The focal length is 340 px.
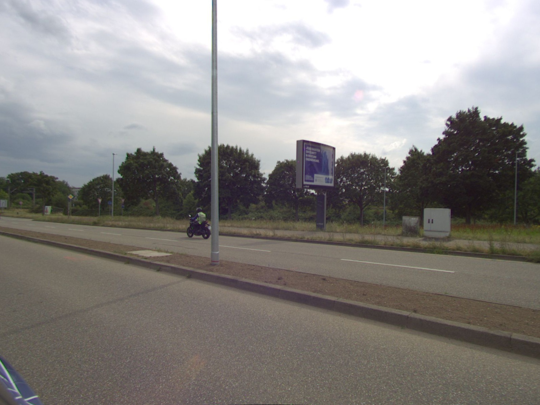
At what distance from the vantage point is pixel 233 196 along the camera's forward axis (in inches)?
1998

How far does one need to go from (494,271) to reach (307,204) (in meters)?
46.2

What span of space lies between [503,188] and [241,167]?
33.5m

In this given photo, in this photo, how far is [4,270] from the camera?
8282 millimetres

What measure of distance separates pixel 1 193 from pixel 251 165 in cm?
6252

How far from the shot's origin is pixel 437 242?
14.6m

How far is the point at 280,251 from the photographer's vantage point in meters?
12.3

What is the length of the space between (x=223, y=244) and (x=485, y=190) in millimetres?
36439

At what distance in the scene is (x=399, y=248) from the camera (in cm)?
1311

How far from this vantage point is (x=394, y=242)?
44.6 ft

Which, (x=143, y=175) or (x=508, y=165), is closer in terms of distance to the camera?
(x=508, y=165)

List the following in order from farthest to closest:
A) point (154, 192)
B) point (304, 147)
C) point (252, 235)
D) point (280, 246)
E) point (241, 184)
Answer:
point (154, 192), point (241, 184), point (304, 147), point (252, 235), point (280, 246)

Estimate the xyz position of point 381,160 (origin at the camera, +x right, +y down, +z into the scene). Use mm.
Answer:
(18624, -6796, 56332)

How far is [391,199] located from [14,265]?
5502cm

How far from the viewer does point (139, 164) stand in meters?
50.5

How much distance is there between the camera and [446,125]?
142ft

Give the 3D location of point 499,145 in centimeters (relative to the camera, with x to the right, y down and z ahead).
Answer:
(2579, -622, 3778)

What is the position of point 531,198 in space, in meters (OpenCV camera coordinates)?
(48.72, -0.68, 62.64)

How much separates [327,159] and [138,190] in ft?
141

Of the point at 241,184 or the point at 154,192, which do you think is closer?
the point at 241,184

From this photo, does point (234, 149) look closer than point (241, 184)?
No

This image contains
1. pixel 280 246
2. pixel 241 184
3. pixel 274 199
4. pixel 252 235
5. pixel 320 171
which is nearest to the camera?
pixel 280 246

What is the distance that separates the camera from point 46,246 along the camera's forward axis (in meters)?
13.4
